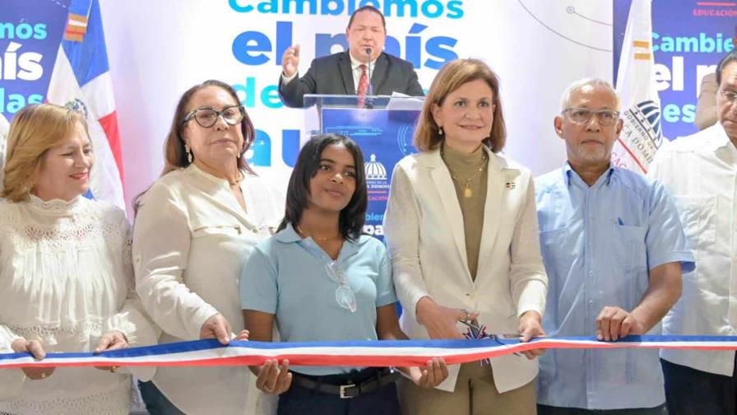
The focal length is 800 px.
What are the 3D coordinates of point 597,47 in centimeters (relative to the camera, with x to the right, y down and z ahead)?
(197, -138, 693)

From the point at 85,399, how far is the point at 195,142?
3.76 feet

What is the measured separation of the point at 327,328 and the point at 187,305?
1.81 feet

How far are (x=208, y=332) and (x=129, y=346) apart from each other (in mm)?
400

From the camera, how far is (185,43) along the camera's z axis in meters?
6.67

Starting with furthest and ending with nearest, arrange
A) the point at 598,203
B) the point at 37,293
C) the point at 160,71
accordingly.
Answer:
1. the point at 160,71
2. the point at 598,203
3. the point at 37,293

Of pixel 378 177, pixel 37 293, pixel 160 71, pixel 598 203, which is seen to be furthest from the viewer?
pixel 160 71

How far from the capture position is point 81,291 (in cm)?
320

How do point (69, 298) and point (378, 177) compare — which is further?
point (378, 177)

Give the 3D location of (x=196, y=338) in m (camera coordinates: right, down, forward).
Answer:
(-0.67, 0.51, 3.14)

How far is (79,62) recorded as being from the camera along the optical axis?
6117 millimetres

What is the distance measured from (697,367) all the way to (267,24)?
445 centimetres

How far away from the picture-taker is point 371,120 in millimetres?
4676

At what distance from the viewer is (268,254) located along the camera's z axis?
3229 mm

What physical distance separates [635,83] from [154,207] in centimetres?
450

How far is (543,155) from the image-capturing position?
22.6 ft

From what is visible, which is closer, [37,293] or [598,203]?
[37,293]

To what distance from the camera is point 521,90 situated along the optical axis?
693cm

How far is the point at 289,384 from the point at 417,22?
4.46 metres

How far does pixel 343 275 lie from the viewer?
324 cm

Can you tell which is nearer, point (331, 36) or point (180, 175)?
point (180, 175)

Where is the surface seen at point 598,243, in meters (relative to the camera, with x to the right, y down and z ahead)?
(1.03, 0.16, 3.62)

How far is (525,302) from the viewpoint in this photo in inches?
126
